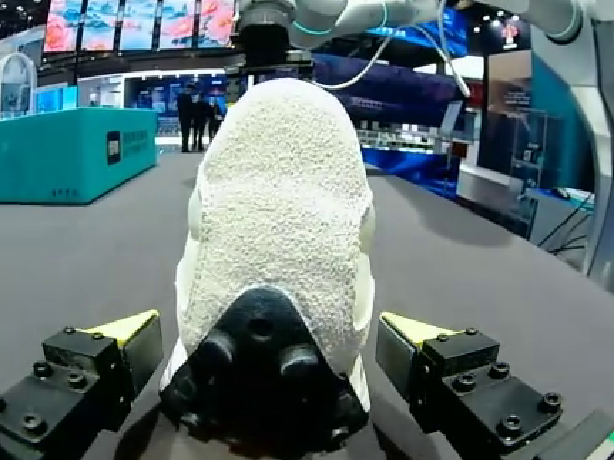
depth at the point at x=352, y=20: 53.6 cm
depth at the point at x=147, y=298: 18.0 cm
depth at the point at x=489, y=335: 16.6 cm
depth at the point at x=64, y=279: 17.7 cm
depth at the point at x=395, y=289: 22.3 cm
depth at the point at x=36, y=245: 21.4 cm
